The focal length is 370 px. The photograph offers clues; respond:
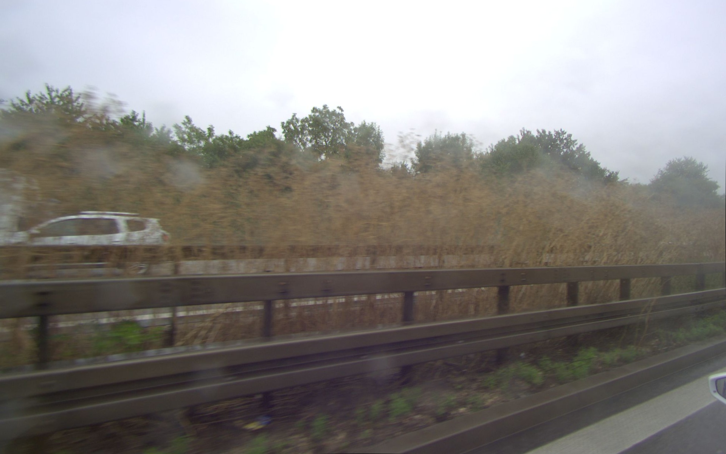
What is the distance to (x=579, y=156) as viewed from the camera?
69374mm

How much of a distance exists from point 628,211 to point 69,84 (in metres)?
6.87

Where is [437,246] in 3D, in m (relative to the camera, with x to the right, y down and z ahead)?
(0.77, 0.18, 4.01)

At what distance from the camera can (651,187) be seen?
274 inches

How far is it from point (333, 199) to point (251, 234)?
89cm

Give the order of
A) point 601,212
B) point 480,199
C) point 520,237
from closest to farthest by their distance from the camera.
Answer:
point 480,199 → point 520,237 → point 601,212

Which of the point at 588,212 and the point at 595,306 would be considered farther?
the point at 588,212

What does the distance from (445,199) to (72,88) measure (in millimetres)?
3389

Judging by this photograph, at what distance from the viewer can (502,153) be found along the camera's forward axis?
48.2m

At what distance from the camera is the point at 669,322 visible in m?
5.37

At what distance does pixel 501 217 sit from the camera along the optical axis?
4.93 m

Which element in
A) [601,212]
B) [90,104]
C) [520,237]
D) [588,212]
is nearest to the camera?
[90,104]

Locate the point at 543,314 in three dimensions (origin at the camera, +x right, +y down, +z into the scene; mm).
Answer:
(1895, 875, 3976)

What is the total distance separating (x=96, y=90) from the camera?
2.51 meters

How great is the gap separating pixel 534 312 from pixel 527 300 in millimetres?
1156

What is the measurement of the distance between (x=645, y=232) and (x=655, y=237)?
11.1 inches

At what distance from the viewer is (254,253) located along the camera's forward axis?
373cm

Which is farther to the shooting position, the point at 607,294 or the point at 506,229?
the point at 607,294

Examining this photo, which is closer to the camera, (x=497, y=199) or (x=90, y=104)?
(x=90, y=104)

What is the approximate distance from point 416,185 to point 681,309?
16.7ft

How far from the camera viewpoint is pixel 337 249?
3.39 metres

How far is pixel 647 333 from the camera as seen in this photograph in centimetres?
490

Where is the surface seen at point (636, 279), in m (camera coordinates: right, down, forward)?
(4.51, 0.80, 6.20)
